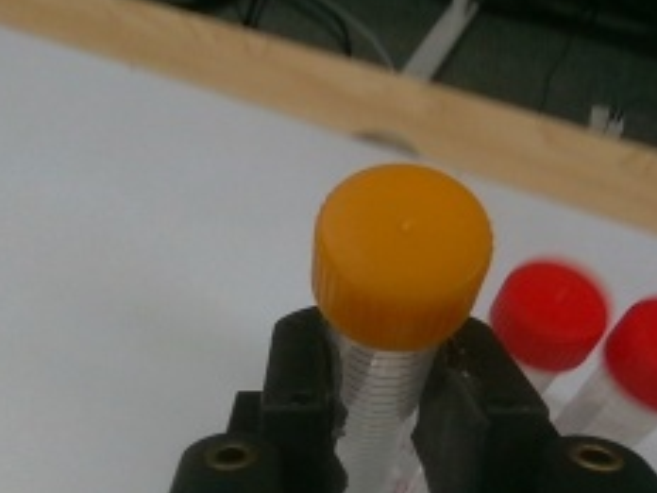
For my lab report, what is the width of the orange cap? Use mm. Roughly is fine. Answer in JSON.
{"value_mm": 16}
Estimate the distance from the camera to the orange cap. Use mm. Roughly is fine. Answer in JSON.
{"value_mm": 55}
